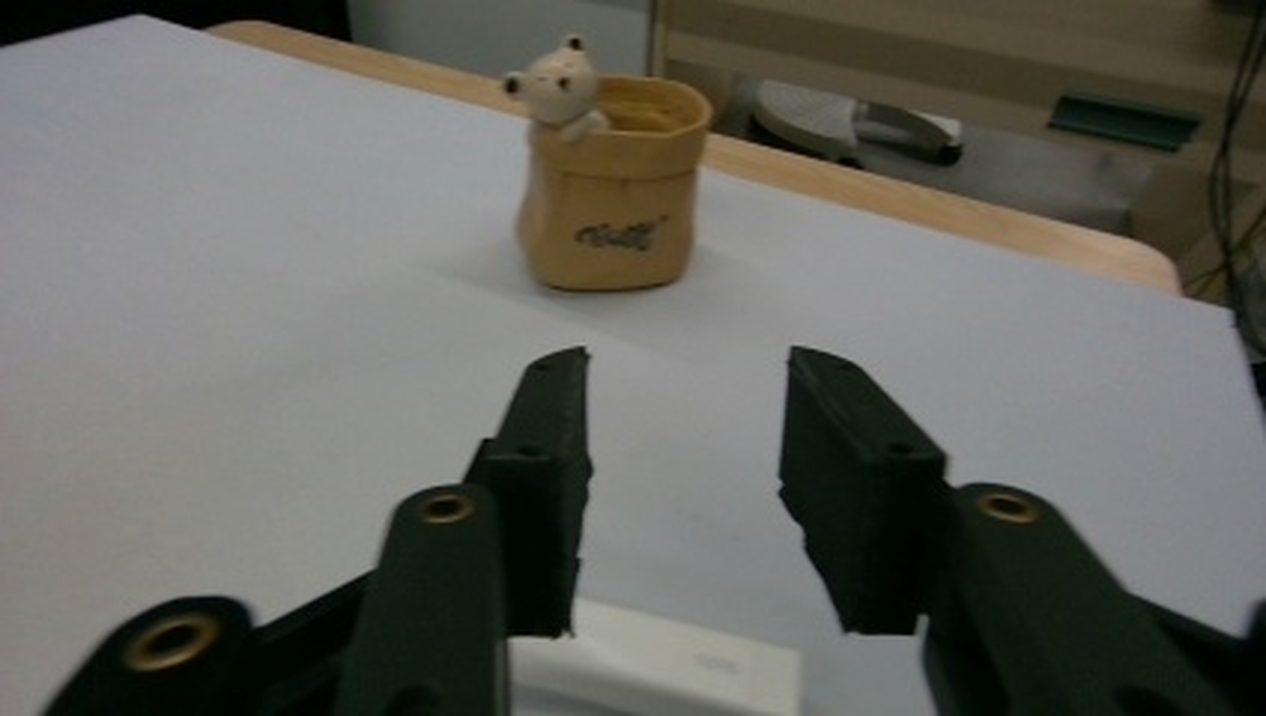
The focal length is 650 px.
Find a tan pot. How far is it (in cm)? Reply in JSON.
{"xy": [607, 198], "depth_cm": 26.3}
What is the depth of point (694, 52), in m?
1.420
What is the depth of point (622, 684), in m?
0.161
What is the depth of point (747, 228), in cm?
34.6
